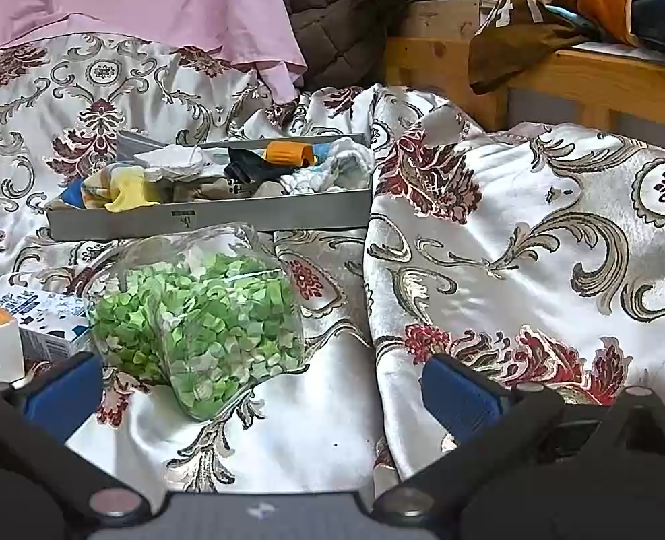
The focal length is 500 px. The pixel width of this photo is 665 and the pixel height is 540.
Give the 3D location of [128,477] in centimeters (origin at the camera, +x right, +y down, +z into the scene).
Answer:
(-10.3, 11.1, 23.1)

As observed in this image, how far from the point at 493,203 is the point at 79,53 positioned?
743mm

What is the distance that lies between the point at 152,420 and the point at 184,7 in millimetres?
1081

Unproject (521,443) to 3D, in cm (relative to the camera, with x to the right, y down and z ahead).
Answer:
(3.2, 2.9, 7.5)

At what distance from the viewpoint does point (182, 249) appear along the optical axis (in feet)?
1.145

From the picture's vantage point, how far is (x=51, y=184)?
0.619 m

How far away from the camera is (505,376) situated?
0.862 ft

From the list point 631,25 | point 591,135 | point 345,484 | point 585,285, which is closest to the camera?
point 345,484

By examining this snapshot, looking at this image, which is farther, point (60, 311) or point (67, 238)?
point (67, 238)

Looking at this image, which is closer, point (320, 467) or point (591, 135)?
point (320, 467)

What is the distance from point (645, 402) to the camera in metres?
0.082

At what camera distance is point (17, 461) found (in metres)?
0.060

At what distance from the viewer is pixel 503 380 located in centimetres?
26.1

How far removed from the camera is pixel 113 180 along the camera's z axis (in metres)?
0.461

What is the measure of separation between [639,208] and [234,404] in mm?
290

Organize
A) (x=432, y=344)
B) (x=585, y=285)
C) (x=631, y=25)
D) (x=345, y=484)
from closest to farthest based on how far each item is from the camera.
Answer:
(x=345, y=484)
(x=432, y=344)
(x=585, y=285)
(x=631, y=25)

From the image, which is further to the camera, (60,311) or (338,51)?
(338,51)

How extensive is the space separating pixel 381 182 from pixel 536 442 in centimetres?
37.5

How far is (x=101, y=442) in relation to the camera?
0.252m

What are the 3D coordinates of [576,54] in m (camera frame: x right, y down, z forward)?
(0.281, -0.231, 0.474)

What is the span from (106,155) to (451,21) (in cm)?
57.7

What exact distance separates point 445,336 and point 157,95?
2.070ft

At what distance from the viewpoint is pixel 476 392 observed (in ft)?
0.349
